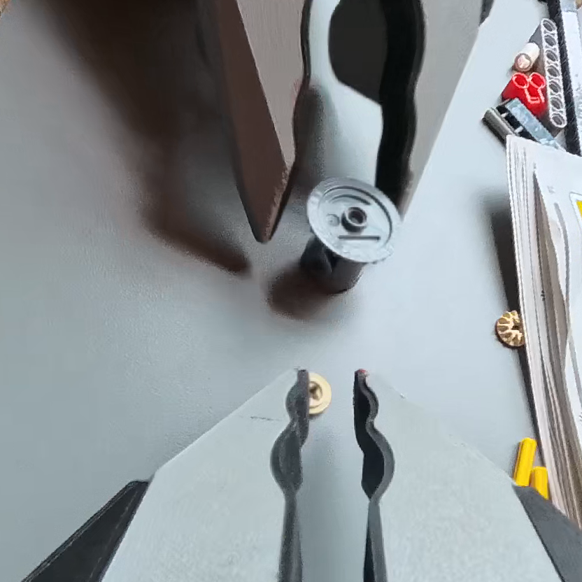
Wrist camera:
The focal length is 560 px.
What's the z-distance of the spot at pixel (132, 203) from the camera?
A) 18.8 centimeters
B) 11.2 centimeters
A
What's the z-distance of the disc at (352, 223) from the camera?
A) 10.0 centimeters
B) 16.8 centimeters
B
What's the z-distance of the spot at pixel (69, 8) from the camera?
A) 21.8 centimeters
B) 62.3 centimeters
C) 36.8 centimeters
A
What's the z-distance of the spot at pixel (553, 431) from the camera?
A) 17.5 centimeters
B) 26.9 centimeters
A
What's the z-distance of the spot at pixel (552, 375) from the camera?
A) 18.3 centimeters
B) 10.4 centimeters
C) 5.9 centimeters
A
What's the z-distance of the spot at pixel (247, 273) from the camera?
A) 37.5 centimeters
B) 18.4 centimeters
B
